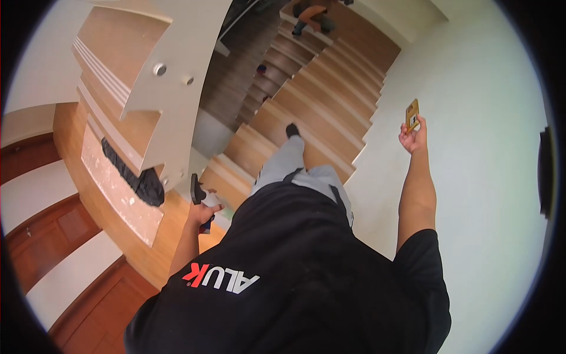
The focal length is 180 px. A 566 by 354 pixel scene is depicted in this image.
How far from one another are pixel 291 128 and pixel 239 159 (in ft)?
1.49

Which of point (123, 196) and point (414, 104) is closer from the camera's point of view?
point (414, 104)

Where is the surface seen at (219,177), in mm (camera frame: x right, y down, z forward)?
(-339, 23, 1066)

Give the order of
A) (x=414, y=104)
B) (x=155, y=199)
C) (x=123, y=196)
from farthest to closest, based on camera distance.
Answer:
(x=123, y=196)
(x=155, y=199)
(x=414, y=104)

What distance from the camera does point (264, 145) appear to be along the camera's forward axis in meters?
1.26

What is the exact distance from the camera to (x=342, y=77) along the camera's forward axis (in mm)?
1793

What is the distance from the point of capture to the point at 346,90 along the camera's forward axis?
5.635 feet

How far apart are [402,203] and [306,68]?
173.2 centimetres

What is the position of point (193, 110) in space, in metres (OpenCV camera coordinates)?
(-0.343, -0.267, 0.675)

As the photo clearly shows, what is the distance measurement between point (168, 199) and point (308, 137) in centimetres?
110.3

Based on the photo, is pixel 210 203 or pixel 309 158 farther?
pixel 309 158

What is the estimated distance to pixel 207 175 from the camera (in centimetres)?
107.3

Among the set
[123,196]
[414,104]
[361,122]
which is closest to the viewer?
[414,104]

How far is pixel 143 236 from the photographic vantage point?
113.6 centimetres

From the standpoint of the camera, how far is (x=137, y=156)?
538mm

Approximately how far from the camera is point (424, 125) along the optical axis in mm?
413

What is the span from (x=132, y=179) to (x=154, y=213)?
1.288 feet

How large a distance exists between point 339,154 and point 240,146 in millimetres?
819

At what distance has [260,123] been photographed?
52.80 inches

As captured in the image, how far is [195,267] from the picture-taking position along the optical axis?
0.20 meters

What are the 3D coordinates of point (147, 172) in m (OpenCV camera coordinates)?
(-0.634, -0.004, 0.739)

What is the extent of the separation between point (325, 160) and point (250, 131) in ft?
2.05

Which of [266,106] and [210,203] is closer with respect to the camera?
[210,203]
